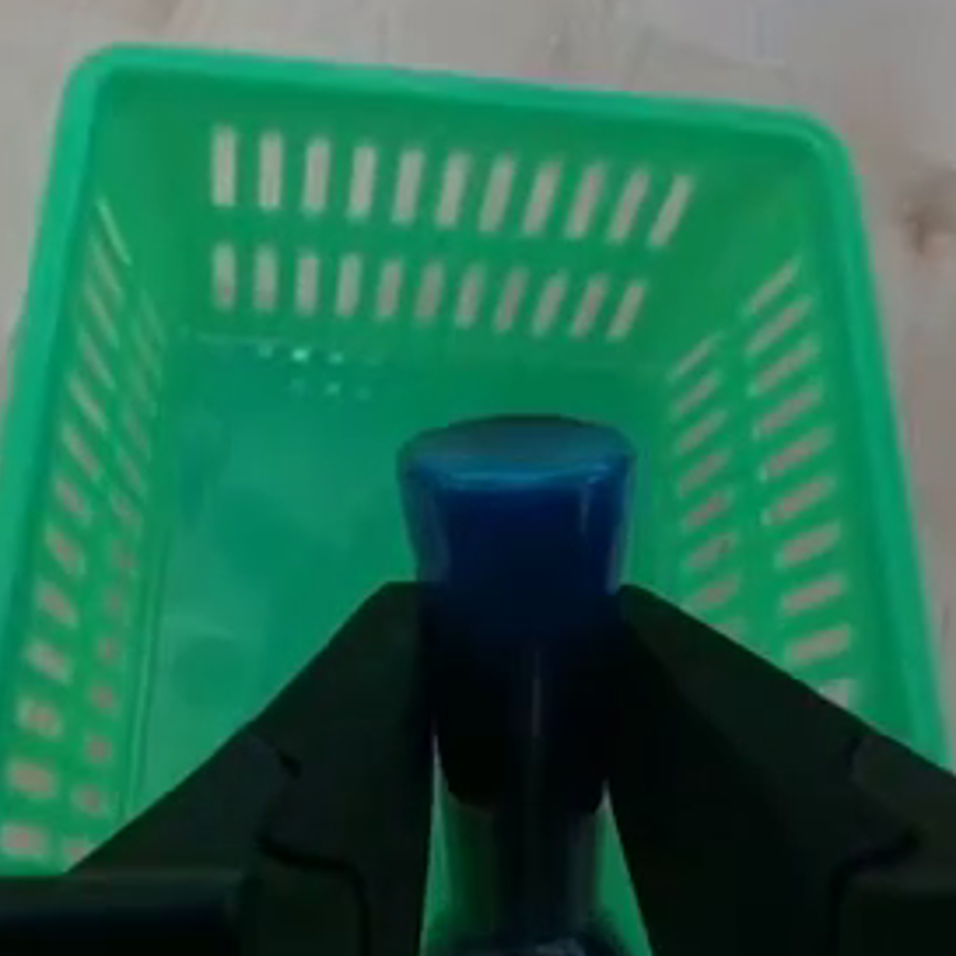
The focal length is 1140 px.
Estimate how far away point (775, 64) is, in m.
0.249
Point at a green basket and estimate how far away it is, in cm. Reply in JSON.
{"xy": [365, 253], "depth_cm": 18.7}
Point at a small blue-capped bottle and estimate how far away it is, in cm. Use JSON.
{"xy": [513, 481], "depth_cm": 8.8}
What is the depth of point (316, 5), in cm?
24.0
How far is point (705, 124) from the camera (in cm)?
16.7
